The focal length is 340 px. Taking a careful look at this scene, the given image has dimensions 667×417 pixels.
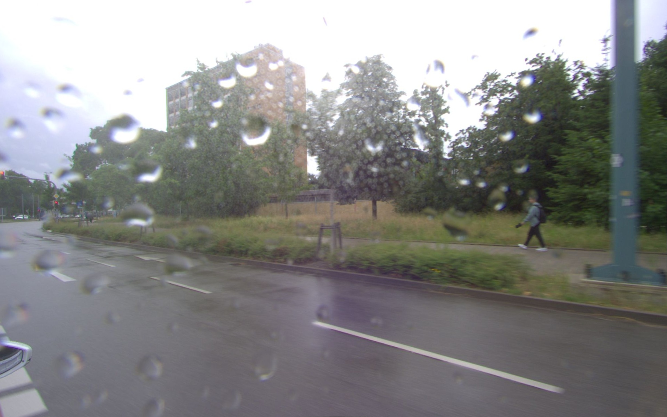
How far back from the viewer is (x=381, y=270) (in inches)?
333

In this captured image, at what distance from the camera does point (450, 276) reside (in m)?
7.20

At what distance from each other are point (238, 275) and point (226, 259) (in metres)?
3.45

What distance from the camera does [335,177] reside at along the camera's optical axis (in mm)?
9817

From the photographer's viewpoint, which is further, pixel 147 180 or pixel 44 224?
pixel 44 224

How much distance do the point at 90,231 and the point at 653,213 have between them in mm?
31585

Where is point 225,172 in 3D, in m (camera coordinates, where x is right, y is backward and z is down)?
(-9.65, -30.48, -3.66)

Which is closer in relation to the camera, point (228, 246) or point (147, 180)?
point (228, 246)

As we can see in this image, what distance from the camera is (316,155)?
9804mm

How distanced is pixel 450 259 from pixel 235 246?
7.54 metres

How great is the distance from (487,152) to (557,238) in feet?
41.1

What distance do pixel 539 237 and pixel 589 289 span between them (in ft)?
18.6

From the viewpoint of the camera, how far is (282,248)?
10.8 meters

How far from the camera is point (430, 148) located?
25.8 metres

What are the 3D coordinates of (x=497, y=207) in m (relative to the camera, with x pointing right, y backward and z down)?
(11.02, -22.92, -0.47)

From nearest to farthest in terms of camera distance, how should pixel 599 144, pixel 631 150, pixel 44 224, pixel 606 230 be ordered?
pixel 631 150
pixel 606 230
pixel 599 144
pixel 44 224

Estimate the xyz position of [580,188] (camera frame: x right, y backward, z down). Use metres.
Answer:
(10.41, -14.42, -1.06)

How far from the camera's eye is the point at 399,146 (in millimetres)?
24423

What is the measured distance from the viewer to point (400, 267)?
25.4ft

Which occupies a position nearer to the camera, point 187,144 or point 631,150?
point 631,150

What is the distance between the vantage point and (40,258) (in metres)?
12.7

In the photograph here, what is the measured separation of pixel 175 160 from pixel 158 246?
17782mm

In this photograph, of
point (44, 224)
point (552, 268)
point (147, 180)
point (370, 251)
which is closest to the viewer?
point (552, 268)
